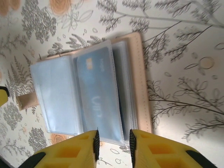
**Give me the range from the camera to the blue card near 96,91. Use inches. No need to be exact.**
Roughly 6 in from the viewpoint.

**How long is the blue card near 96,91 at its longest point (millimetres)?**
Probably 96 mm.

